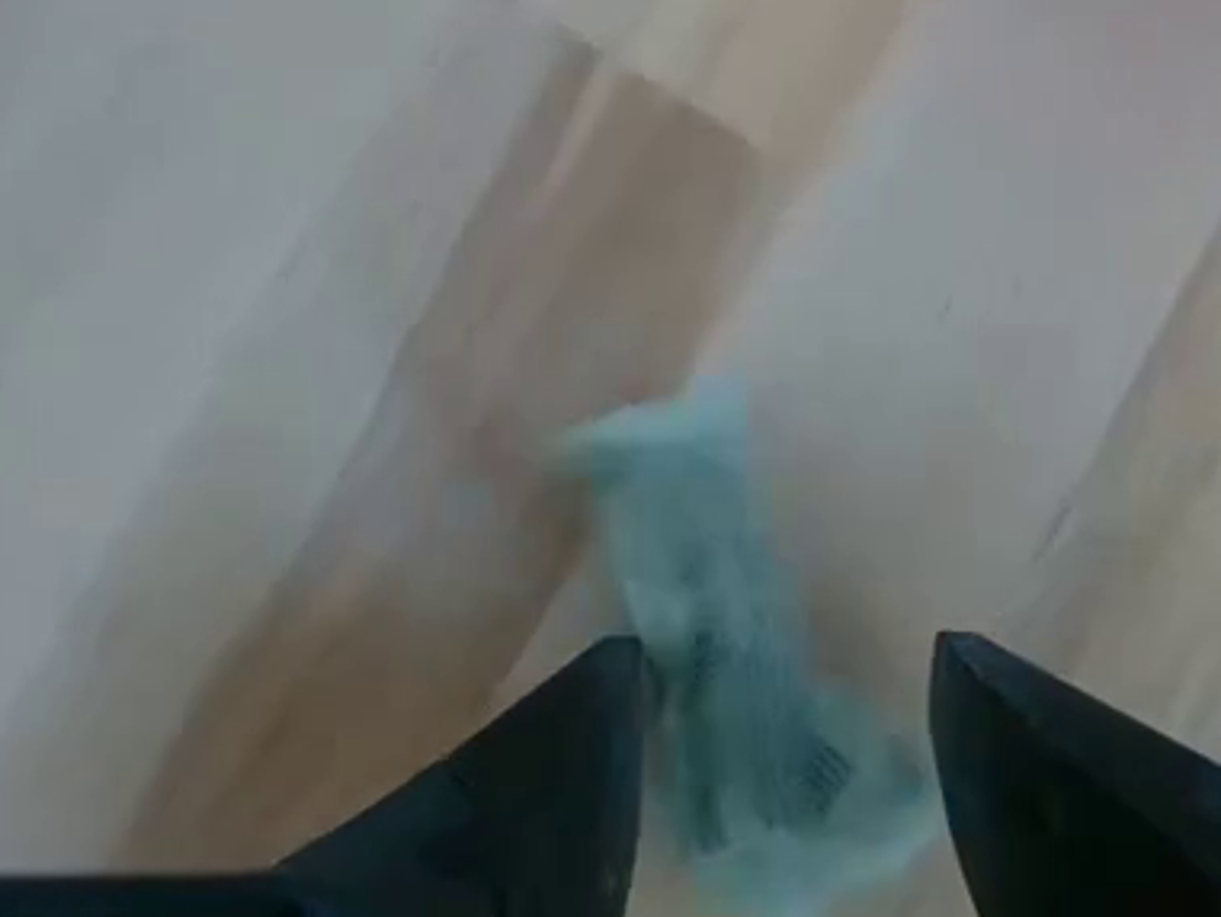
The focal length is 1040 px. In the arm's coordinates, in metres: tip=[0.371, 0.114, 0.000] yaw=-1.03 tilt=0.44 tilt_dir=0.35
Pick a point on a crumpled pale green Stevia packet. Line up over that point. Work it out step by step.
Crumpled pale green Stevia packet: pixel (729, 700)
Spot straight below the gripper: (795, 681)
Offset right in the picture: about -0.007 m
Offset up in the picture: about -0.002 m
Picture right, in the arm's axes = (cos(yaw), sin(yaw)) = (cos(-1.03), sin(-1.03)) = (0.515, -0.857)
Picture up, in the arm's axes = (-sin(yaw), cos(yaw)) = (0.857, 0.515)
Move = offset right * picture right + offset up * picture up = -0.007 * (0.515, -0.857) + (-0.002) * (0.857, 0.515) = (-0.005, 0.005) m
New position = tip + move = (0.371, 0.114) + (-0.005, 0.005) = (0.366, 0.119) m
Length of the move = sqrt((-0.005)^2 + 0.005^2) = 0.007 m
Lined up before the move (within 0.02 m)? 0.007 < 0.02, so yes
